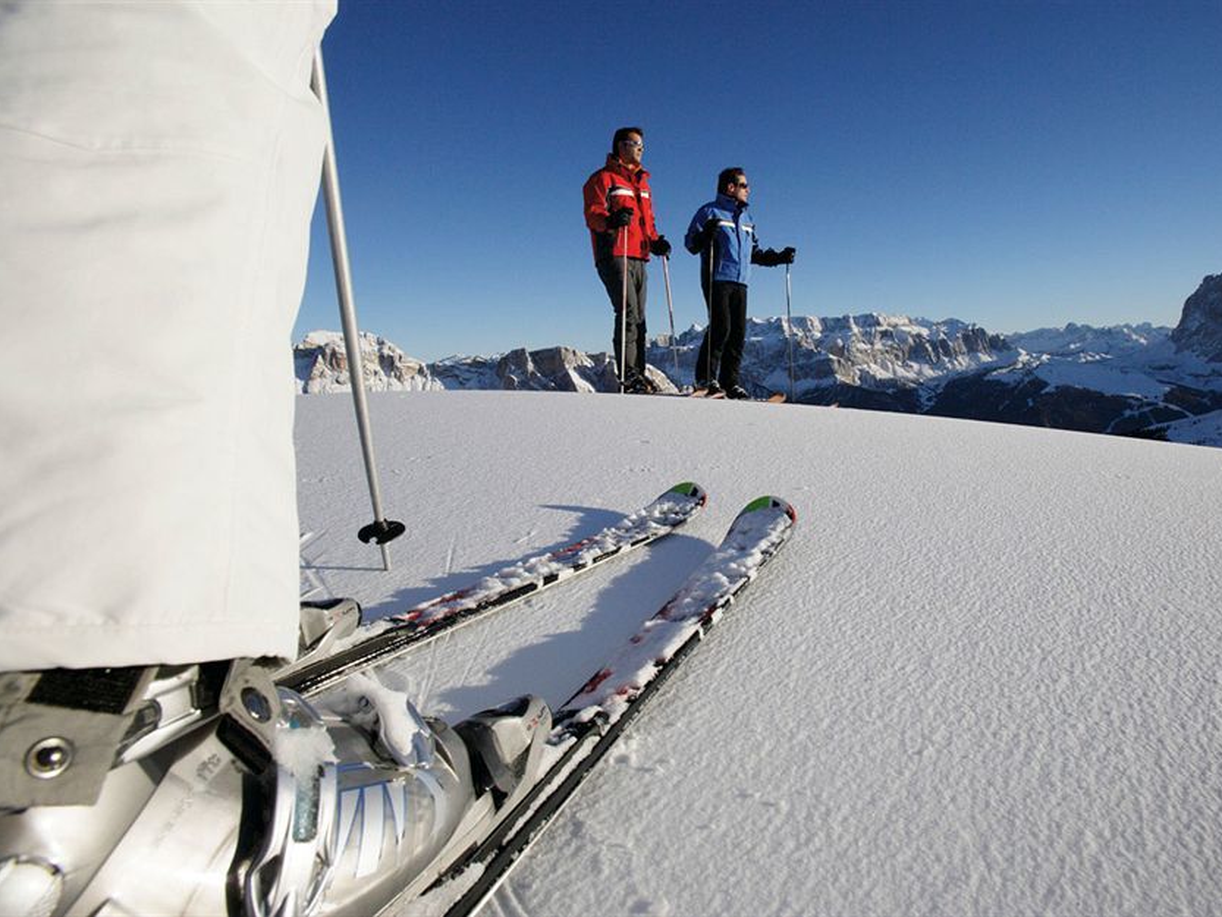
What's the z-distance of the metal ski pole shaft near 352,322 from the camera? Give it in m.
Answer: 1.486 m
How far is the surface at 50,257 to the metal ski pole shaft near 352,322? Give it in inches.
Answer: 33.6 in
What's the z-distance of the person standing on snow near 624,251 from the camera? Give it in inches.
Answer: 181.6 in
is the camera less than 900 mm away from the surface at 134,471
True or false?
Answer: True
